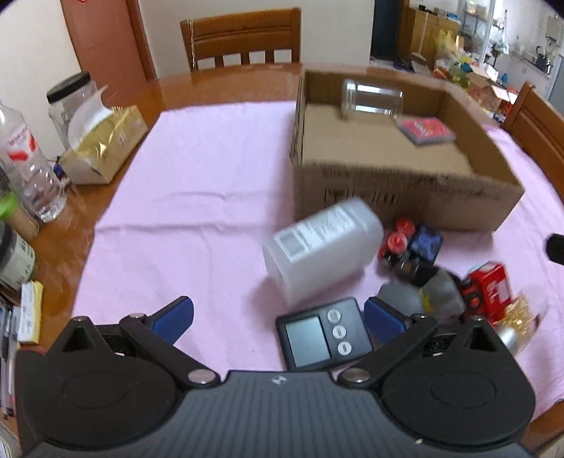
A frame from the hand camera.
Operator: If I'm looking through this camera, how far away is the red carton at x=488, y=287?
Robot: 0.157 meters
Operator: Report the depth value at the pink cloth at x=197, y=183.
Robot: 0.301 meters
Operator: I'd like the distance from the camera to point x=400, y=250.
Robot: 0.210 meters
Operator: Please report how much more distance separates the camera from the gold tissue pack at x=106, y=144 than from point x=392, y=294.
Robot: 0.116 meters
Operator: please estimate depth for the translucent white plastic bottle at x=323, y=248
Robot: 0.174 meters
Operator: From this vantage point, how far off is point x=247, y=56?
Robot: 0.722 meters
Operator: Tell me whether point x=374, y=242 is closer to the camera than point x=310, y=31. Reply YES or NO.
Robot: YES
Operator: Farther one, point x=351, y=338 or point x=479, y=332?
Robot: Point x=351, y=338
